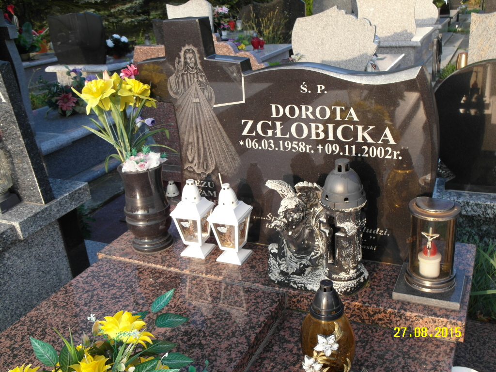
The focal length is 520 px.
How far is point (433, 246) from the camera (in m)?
1.140
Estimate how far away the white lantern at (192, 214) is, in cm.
148.9
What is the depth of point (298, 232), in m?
1.248
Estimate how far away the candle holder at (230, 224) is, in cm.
144.0
